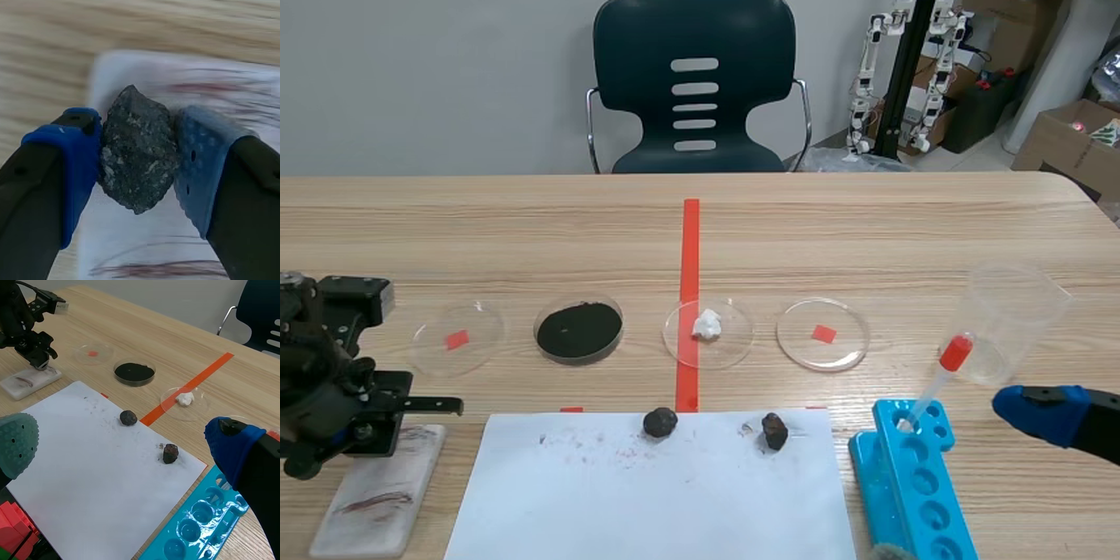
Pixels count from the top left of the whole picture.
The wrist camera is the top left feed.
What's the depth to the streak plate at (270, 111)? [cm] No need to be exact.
12
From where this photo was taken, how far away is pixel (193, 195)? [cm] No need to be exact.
13
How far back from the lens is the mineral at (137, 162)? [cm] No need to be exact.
13
